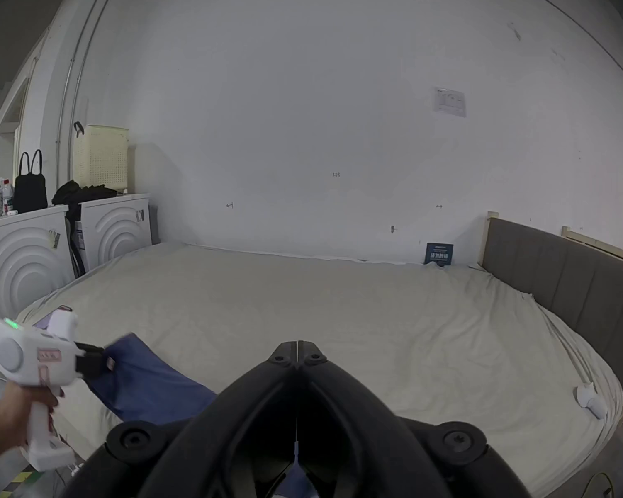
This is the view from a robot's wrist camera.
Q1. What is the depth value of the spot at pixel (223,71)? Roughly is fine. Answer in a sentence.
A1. That's 119 cm.

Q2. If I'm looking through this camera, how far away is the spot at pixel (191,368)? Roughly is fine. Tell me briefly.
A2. Close to 43 cm.

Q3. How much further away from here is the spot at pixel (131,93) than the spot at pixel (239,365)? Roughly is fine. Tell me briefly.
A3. Just about 83 cm.

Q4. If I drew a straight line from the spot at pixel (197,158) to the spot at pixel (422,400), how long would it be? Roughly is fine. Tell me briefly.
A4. Straight line: 166 cm.

